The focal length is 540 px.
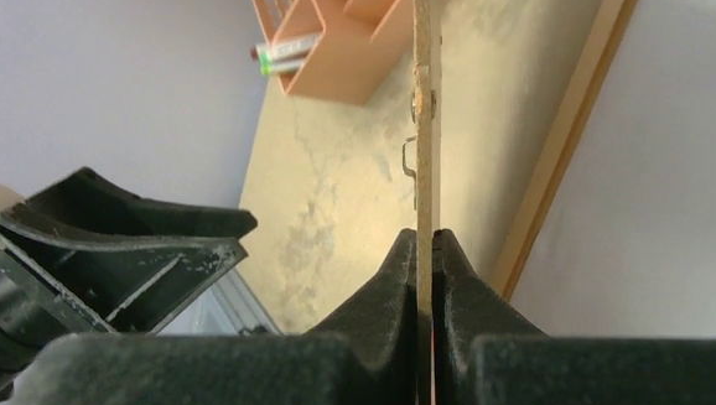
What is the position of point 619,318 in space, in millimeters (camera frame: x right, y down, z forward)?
(166, 74, 323)

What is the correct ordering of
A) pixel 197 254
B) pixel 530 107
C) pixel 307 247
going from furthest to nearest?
pixel 307 247 > pixel 530 107 > pixel 197 254

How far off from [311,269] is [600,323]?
361 millimetres

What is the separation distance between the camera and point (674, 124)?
29.6 centimetres

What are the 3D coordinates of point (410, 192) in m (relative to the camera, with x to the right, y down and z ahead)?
(0.049, -0.009, 0.493)

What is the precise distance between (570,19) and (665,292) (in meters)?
0.20

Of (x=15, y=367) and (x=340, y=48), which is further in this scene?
(x=340, y=48)

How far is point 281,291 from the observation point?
686mm

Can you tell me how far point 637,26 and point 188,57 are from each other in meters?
0.56

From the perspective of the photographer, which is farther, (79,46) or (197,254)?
(79,46)

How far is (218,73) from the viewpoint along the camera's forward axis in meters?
0.74

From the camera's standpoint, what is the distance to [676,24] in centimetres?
29.5

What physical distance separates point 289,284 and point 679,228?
471 mm

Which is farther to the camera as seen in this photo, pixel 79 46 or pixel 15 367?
pixel 79 46

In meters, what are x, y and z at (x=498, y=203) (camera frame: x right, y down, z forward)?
(0.109, 0.001, 0.407)

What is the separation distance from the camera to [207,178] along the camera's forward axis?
80.2 cm

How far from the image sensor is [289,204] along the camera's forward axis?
67.9cm

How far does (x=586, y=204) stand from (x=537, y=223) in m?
0.04

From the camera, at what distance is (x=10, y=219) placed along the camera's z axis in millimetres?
296

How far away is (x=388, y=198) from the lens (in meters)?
0.52

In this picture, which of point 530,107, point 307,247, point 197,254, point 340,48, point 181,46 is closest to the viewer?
point 197,254

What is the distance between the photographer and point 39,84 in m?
0.65

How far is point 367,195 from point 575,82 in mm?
259
